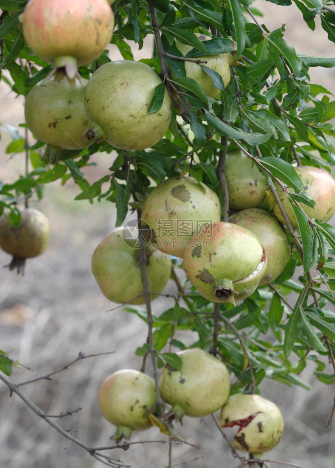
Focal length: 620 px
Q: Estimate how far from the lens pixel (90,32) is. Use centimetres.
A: It's roughly 42.7 cm from the lens.
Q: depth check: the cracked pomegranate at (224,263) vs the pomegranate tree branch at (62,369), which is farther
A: The pomegranate tree branch.
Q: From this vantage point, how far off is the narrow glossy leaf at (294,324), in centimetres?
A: Somewhere near 61.7 cm.
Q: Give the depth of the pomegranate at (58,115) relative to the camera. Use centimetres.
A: Roughly 58.6 cm from the viewpoint.
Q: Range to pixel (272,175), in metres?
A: Close to 0.548 m.
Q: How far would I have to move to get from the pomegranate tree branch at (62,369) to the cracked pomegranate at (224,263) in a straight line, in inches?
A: 8.3 in
